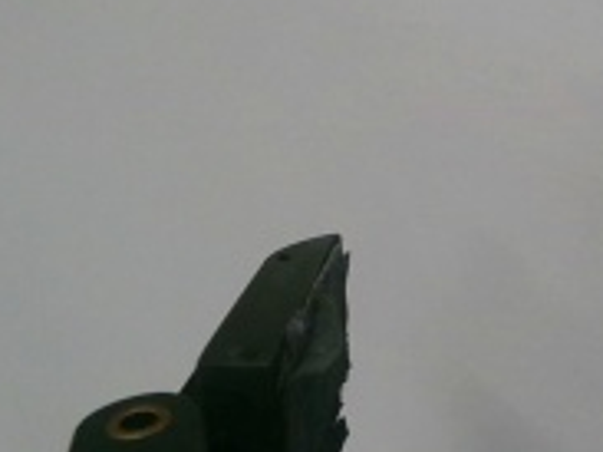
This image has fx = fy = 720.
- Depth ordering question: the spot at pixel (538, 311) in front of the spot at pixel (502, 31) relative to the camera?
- yes
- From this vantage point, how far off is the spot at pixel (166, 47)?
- 11.9 inches
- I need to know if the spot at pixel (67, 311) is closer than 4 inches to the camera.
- no
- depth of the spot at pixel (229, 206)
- 9.5 inches
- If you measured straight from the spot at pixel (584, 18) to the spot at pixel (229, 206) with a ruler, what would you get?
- 5.3 inches
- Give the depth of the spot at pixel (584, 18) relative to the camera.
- 9.1 inches
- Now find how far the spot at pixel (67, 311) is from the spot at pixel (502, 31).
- 6.6 inches
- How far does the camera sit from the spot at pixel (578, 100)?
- 8.4 inches
